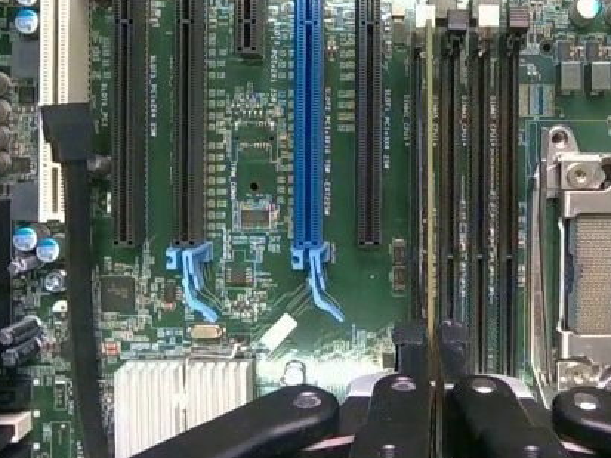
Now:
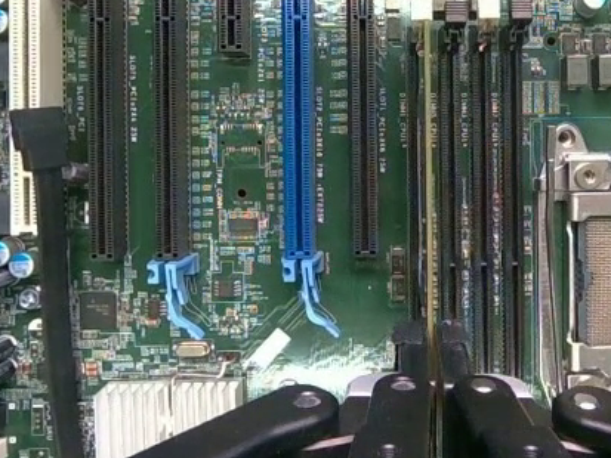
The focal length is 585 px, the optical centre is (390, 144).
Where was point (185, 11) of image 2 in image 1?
[203, 14]
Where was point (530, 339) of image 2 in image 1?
[522, 327]
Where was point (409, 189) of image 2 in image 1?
[411, 185]
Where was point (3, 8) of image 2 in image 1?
[34, 9]
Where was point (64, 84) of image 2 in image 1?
[89, 82]
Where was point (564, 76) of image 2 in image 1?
[558, 80]
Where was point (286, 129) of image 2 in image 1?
[296, 126]
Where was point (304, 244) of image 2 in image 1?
[311, 235]
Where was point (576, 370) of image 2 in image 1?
[565, 357]
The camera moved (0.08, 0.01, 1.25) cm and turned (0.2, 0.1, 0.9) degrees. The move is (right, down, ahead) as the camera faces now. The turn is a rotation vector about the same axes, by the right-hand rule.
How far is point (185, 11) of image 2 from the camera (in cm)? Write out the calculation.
Match in image 1: (203, 14)
Lens distortion: small
With the camera's turn undone = (203, 14) rotated by (-0.2, -0.1, -0.9) degrees = (200, 19)
Shift in x = 200 − 185 = 15 px
Pixels from centre = 200 − 390 = -190 px
Depth = (focal length × move right − pixels from centre × move ahead) / shift = (585 × 0.08 − (-190) × 1.25) / 15 = (46.8 − (-237.5)) / 15 = 284.3 / 15 = 19.0 cm
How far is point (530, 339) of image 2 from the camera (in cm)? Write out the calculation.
Match in image 1: (522, 327)
Lens distortion: small
With the camera's turn undone = (522, 327) rotated by (-0.2, -0.1, -0.9) degrees = (524, 327)
Shift in y = 327 − 339 = -12 px
Pixels from centre = 327 − 144 = 183 px
Depth = (focal length × move down − pixels from centre × move ahead) / shift = (585 × 0.01 − 183 × 1.25) / (-12) = (5.85 − 228.75) / (-12) = -222.9 / (-12) = 18.6 cm
